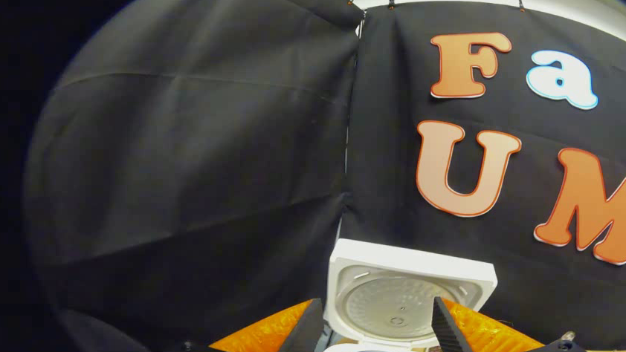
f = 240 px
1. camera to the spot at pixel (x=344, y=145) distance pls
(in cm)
96.5 centimeters
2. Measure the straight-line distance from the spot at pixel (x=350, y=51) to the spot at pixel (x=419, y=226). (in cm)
88.8 centimeters
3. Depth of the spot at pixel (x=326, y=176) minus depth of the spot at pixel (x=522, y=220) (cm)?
44.8 centimeters
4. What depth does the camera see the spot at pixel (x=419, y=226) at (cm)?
75.7 centimeters
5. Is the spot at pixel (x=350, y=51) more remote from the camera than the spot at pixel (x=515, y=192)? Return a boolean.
true
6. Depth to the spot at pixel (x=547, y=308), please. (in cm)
32.9 centimeters
